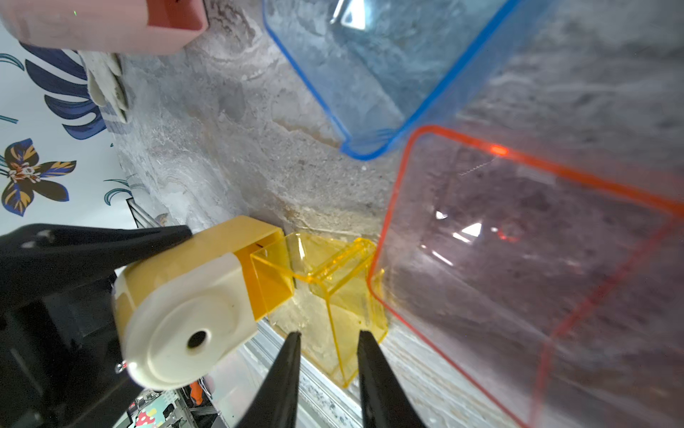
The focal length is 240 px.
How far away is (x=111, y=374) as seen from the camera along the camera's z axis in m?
0.120

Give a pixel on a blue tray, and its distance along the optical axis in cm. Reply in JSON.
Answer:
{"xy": [369, 74], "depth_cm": 8.2}

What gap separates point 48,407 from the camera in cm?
10.5

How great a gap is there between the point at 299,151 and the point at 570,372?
12.2cm

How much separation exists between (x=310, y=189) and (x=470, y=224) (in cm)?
7.3

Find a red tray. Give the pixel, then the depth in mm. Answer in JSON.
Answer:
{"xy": [517, 277], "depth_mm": 72}

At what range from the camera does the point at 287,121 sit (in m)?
0.117

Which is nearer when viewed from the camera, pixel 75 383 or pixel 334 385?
pixel 75 383

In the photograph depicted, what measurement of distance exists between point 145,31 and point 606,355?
211 mm

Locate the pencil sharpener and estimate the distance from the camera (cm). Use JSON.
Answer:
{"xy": [192, 307], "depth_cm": 10.8}

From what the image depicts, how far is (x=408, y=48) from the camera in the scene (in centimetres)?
7.2

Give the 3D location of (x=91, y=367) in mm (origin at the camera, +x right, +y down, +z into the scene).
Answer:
(-118, 73, 118)

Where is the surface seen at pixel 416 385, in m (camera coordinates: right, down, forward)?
(0.041, 0.080, 0.116)

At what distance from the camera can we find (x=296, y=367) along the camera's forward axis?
0.277 feet

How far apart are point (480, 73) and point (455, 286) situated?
6.4cm

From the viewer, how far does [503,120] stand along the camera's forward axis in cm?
6.3

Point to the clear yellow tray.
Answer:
[344,307]

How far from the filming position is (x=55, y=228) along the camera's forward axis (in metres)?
0.111

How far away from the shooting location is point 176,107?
20.2 centimetres

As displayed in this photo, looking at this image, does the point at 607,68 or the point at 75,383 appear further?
the point at 75,383

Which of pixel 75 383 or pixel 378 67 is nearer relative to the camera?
pixel 378 67
